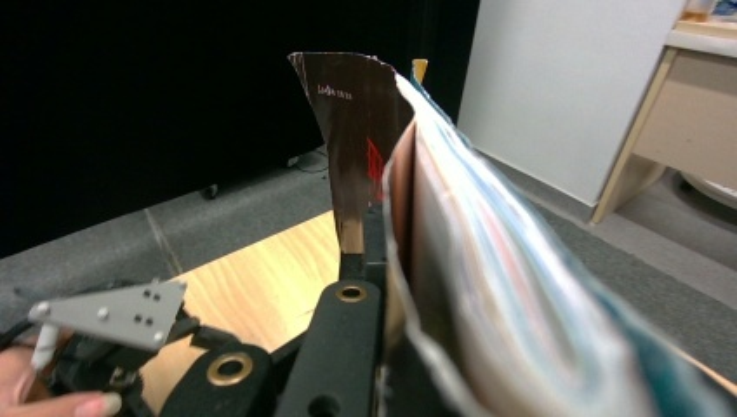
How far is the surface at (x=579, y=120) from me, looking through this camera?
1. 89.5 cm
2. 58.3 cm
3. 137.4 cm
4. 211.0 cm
3. 137.4 cm
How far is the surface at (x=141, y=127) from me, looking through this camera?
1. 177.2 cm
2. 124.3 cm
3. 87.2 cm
2. 124.3 cm
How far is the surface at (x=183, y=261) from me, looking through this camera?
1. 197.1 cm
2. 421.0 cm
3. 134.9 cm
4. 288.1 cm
3. 134.9 cm
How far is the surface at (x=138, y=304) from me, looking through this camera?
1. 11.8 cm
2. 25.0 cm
2. 25.0 cm
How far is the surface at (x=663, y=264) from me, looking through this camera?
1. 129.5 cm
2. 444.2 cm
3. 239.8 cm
1. 129.5 cm
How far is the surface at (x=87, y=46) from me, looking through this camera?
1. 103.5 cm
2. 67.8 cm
1. 103.5 cm
